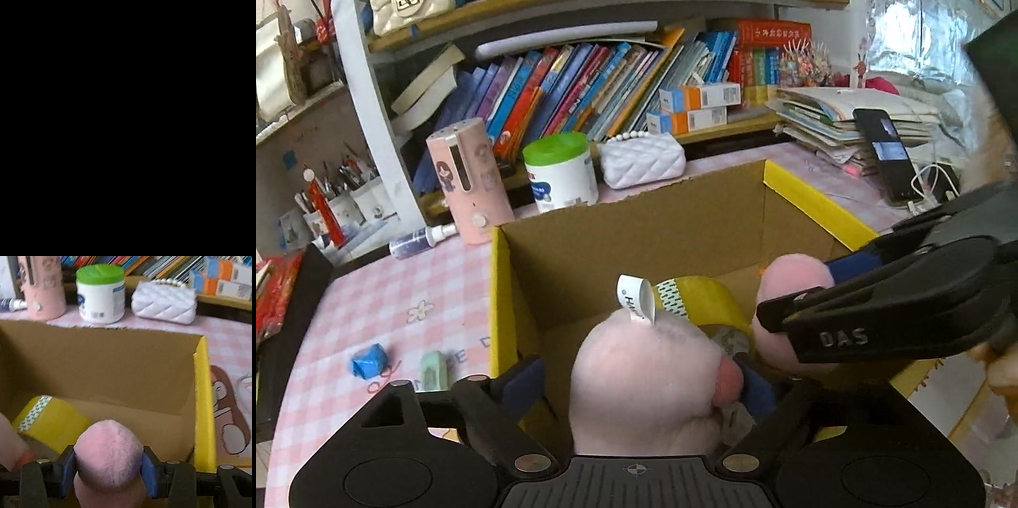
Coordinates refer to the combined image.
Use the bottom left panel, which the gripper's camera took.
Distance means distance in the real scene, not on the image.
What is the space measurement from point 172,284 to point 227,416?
0.35 metres

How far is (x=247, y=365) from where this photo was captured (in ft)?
1.27

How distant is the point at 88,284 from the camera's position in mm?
413

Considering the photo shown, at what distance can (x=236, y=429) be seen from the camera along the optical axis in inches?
11.37

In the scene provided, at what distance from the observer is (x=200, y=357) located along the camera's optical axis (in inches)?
8.38

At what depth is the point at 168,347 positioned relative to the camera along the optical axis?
238 millimetres

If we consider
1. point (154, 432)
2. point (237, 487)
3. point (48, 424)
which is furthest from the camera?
point (154, 432)

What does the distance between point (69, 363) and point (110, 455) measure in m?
0.18

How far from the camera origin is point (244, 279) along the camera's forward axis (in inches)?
18.56

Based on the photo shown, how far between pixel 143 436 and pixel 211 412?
137mm

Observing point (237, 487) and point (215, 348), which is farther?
point (215, 348)

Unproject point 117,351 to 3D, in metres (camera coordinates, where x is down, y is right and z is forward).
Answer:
(-0.032, -0.009, 0.252)

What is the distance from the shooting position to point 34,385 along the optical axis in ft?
1.02

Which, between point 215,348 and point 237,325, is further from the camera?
point 237,325

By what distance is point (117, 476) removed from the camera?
115mm

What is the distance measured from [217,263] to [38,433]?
0.49 meters

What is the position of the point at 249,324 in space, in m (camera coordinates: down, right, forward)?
(-0.132, 0.283, 0.499)
